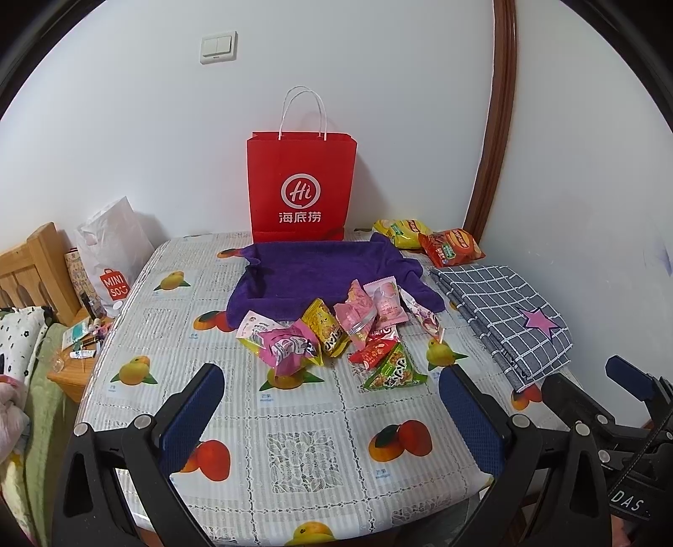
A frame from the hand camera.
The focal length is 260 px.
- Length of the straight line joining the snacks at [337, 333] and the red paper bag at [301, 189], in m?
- About 0.327 meters
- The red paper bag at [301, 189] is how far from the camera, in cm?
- About 52.6 centimeters
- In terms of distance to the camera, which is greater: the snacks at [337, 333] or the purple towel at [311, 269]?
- The purple towel
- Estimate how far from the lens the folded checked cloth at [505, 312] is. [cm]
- About 44.7 centimeters
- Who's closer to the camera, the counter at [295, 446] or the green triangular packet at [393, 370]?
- The counter
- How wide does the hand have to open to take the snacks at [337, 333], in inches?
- About 1.5 inches
